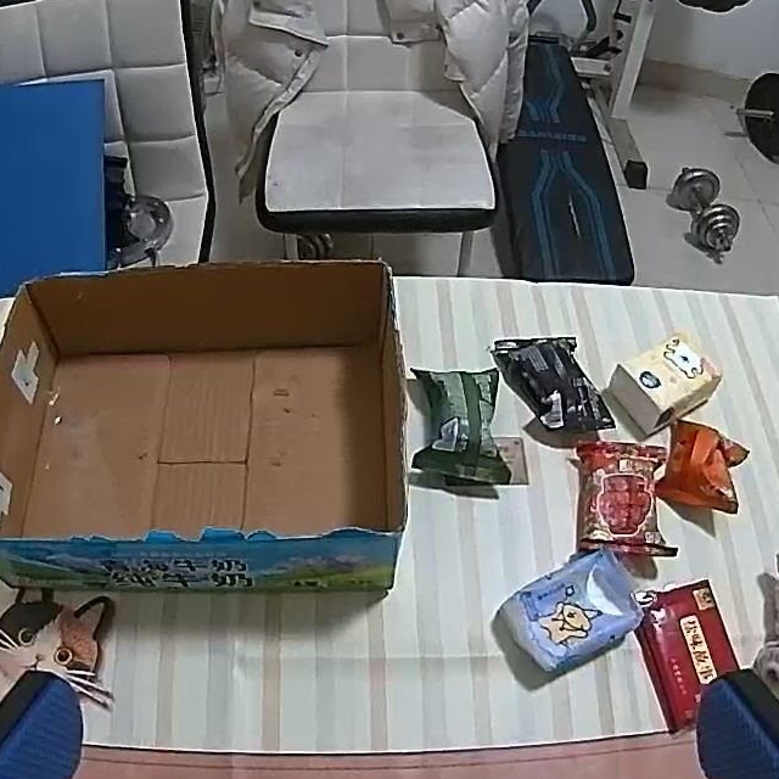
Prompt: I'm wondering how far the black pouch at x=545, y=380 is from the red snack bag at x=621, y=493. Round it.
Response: about 13 cm

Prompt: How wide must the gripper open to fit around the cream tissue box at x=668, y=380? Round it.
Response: about 7 cm

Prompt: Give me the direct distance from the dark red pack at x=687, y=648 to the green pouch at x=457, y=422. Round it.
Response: about 26 cm

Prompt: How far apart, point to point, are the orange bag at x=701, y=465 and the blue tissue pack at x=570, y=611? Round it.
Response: about 18 cm

